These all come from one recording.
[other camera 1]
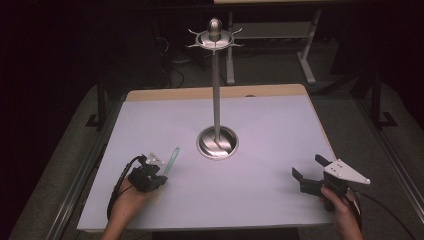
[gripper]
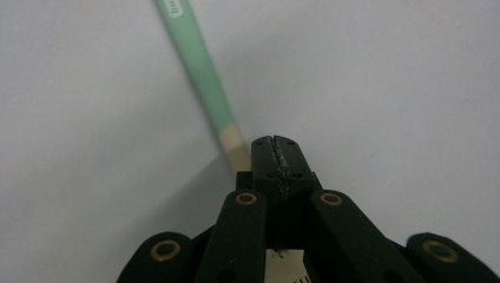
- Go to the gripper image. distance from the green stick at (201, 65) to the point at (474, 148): 14.5 centimeters
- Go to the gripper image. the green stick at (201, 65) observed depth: 13.6 centimeters
